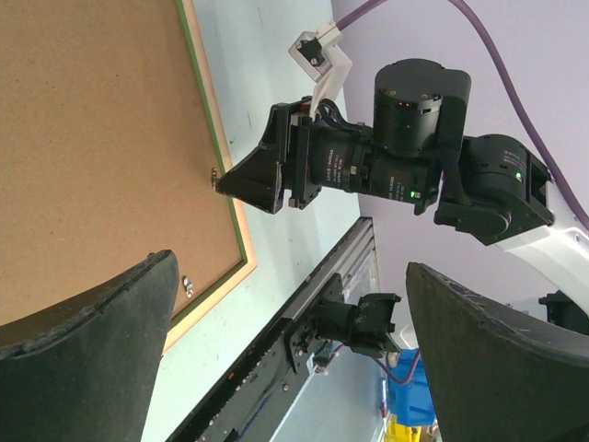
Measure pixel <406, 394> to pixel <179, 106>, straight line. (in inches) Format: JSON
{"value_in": 37.6}
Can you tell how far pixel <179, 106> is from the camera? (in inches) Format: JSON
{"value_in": 15.4}
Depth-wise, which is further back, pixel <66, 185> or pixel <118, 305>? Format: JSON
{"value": "pixel <66, 185>"}
